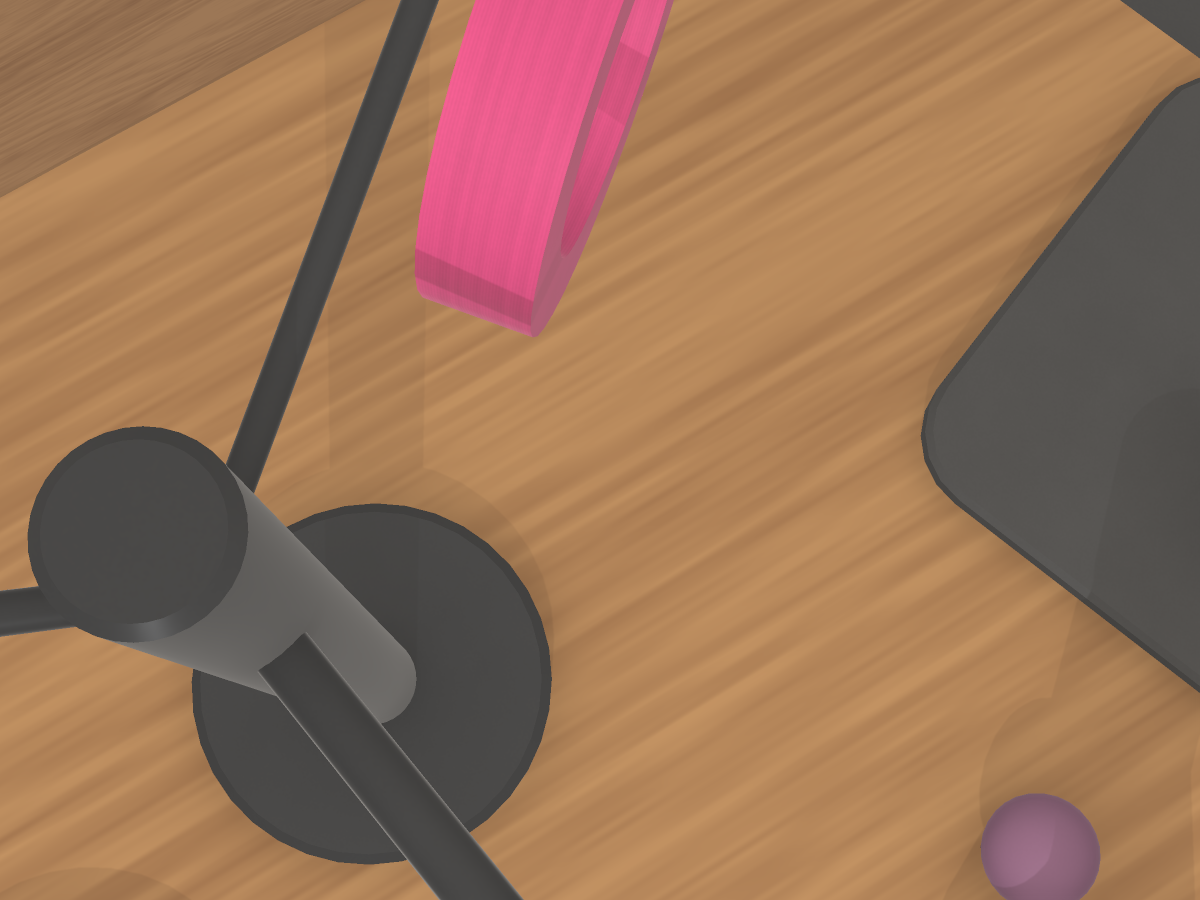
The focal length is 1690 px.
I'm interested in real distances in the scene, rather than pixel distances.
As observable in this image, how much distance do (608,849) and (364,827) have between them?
0.236ft

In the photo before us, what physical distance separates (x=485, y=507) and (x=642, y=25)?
18.3 centimetres

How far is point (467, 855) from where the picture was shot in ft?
0.815

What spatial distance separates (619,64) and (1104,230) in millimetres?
214

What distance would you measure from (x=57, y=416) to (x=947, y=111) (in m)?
0.296

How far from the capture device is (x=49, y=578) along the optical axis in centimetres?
19.7

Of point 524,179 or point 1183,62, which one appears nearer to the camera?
point 524,179

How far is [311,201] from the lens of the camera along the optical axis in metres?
0.531

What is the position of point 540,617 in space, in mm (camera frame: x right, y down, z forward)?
(-18, 49, 497)

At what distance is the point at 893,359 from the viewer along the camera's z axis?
52.8 centimetres

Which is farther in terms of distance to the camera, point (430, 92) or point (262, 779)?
point (430, 92)

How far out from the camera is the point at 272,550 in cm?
21.9

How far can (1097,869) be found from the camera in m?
0.476

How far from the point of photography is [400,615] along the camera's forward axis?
1.617 ft

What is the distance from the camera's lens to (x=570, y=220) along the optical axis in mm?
370

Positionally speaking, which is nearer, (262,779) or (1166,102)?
(262,779)

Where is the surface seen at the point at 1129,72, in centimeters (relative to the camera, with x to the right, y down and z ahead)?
(17.2, -12.3, 55.0)
